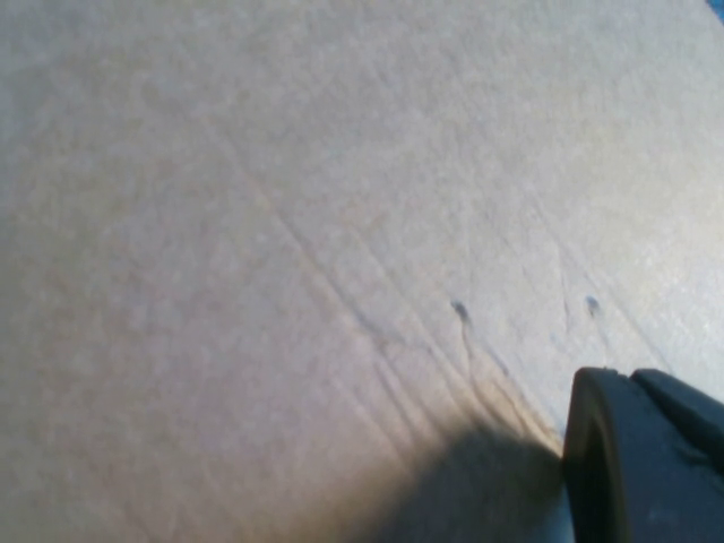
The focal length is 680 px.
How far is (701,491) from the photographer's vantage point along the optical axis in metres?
0.079

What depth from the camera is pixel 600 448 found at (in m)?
0.094

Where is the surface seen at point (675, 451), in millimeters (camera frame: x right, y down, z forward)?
(41, 22, 88)

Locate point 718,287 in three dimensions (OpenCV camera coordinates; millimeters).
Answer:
(86, 2, 164)

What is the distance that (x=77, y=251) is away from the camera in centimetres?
10.0

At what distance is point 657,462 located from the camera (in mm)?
85

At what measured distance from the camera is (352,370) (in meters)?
0.113

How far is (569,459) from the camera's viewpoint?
114mm

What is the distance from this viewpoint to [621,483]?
8.0 cm

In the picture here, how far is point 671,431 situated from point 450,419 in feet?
0.117

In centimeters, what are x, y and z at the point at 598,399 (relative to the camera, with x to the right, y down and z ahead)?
(3.6, 1.8, 10.2)

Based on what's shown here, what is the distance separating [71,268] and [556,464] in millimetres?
88

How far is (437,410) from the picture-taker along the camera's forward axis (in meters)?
0.117

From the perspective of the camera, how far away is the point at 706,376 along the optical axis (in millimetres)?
150
